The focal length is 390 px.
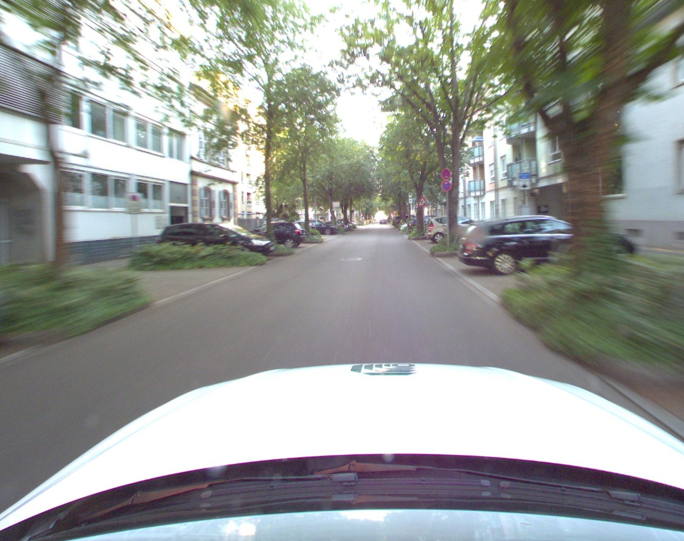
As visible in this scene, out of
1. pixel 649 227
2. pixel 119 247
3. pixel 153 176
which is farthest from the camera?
pixel 153 176

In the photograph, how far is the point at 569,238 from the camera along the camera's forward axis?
16.4ft

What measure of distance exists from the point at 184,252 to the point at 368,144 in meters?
39.1

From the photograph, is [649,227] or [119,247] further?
[119,247]

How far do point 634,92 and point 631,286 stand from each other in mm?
2603

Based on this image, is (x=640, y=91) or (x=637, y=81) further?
(x=640, y=91)

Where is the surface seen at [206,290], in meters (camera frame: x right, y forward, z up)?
(-2.97, 9.24, -0.38)

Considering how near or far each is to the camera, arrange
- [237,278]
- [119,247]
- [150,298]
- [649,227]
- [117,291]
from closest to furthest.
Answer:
[117,291], [150,298], [237,278], [649,227], [119,247]

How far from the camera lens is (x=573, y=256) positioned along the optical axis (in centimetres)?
501

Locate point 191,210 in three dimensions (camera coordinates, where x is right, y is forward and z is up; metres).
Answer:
(-8.72, 23.80, 3.58)

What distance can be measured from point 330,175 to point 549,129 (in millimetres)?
37083

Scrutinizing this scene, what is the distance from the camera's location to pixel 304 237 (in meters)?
24.0

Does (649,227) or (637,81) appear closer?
(637,81)

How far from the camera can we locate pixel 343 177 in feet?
141

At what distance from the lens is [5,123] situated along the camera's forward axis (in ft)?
36.2

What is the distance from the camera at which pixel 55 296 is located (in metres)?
6.51

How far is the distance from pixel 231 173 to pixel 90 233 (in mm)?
14829

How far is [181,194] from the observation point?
902 inches

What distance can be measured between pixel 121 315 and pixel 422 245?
50.6ft

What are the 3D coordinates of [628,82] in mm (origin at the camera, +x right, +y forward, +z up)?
(3306, 3998, 2113)

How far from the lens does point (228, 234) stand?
53.0ft

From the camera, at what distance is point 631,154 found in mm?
12395

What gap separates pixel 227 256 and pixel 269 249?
250cm
